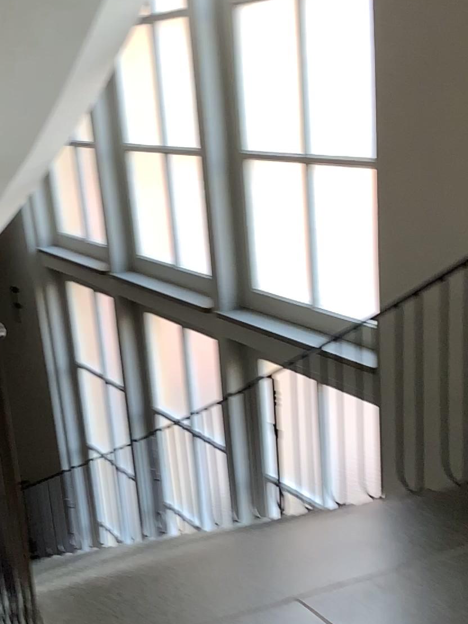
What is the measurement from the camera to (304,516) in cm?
311

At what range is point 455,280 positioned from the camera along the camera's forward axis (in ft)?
12.5

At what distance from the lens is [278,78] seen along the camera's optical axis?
4.93 meters

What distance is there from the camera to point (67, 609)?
2587mm

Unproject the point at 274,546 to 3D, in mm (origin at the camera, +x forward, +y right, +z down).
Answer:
(2892, 131, 760)

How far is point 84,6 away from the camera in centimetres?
465

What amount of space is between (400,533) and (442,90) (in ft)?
5.86

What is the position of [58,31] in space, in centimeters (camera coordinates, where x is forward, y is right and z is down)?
(475, -92, -146)

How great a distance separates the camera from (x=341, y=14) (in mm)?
4401

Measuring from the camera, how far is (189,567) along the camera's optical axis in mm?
2792

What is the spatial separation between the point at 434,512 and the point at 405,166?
1.56 meters

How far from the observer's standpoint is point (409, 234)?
156 inches

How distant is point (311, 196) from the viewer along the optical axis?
4.91 m

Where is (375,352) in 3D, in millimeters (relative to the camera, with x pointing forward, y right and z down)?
(4353, 680, 195)
